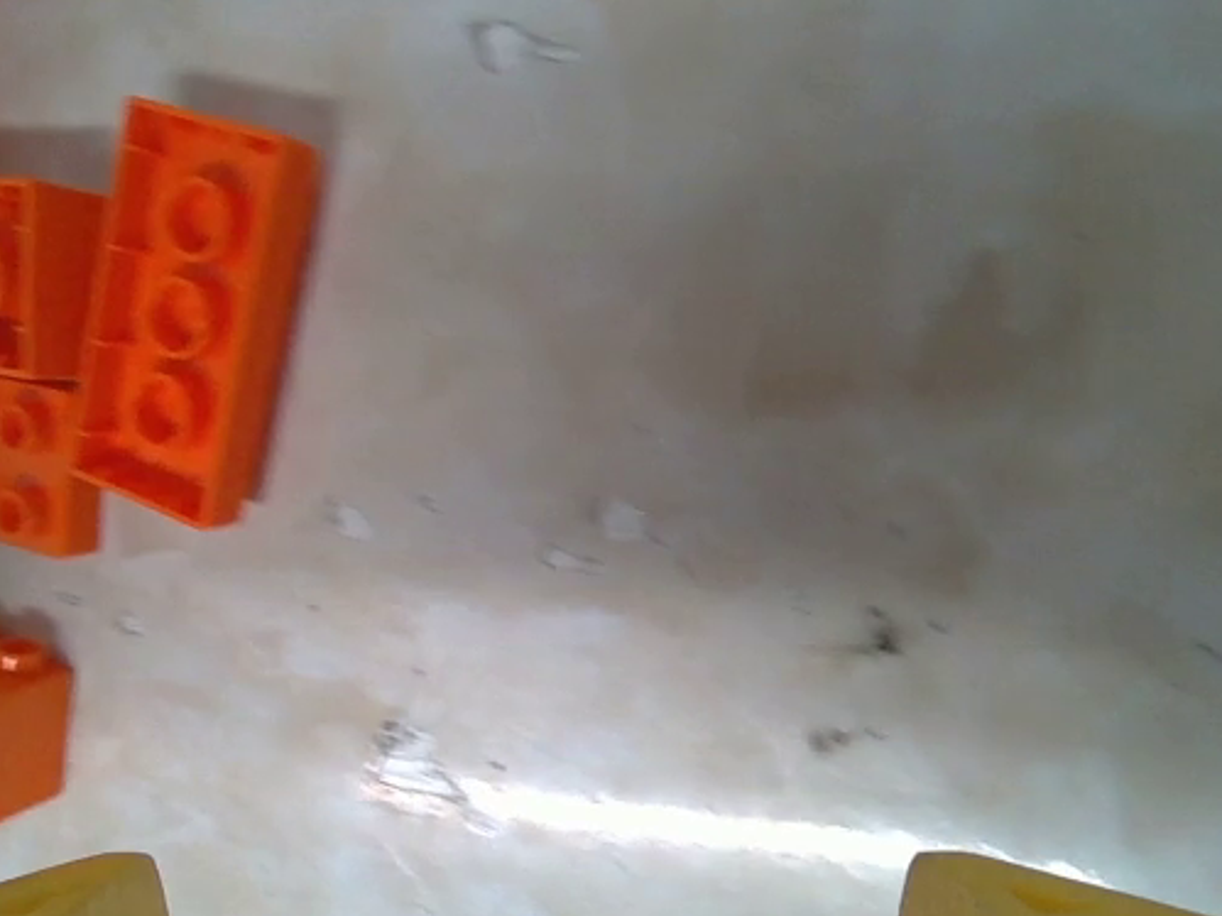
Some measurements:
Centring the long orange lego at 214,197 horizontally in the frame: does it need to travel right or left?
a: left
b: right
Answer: b
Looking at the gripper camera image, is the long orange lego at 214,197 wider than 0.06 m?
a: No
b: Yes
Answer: a
